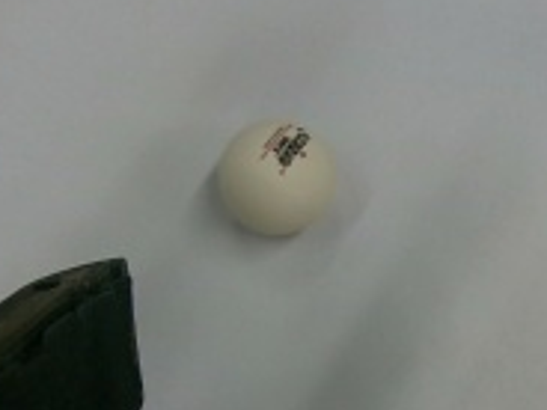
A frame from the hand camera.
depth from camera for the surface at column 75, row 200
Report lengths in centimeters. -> about 26.0 cm
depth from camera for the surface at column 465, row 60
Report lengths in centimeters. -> about 25.9 cm
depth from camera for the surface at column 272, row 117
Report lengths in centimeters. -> about 26.1 cm
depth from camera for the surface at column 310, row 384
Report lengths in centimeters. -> about 22.7 cm
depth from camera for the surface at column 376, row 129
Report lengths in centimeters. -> about 25.4 cm
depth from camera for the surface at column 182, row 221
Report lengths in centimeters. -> about 25.2 cm
